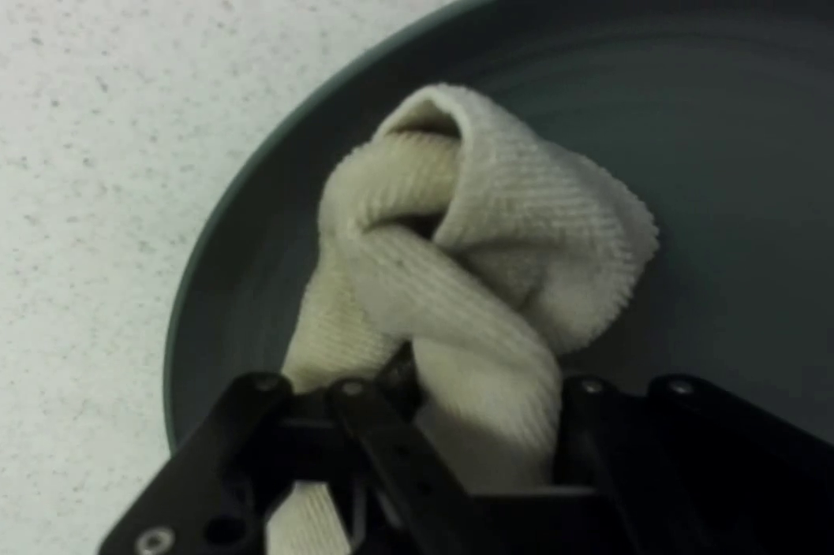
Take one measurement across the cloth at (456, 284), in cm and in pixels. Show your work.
Physical size ≈ 7.4 cm
Edge pixels: (319, 220), (584, 345)
Size in pixels = √((584 - 319)² + (345 - 220)²) = 293 px
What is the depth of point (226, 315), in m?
0.188
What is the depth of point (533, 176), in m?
0.120
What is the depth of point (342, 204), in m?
0.129
